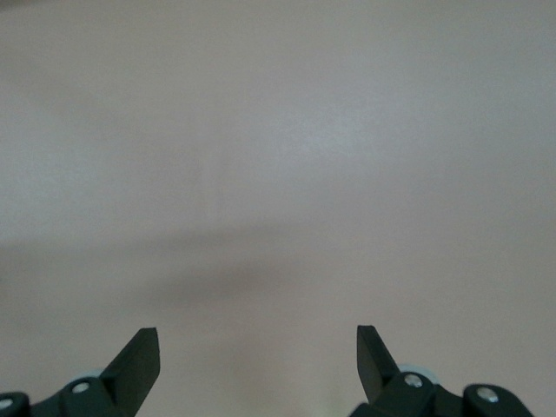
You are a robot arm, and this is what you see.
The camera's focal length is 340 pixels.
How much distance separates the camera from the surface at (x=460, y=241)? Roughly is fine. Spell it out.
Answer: six hundred fifty-five millimetres
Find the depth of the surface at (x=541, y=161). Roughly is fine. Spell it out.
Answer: six hundred thirty-seven millimetres
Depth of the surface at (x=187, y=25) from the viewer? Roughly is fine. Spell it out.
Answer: six hundred twenty millimetres
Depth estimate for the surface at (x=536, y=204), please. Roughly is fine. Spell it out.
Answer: six hundred forty-five millimetres
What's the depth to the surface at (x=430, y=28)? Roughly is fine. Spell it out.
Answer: six hundred sixteen millimetres
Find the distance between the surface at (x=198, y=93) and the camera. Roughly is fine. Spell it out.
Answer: six hundred thirty-two millimetres
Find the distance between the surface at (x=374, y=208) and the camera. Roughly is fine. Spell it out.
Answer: six hundred fifty-one millimetres
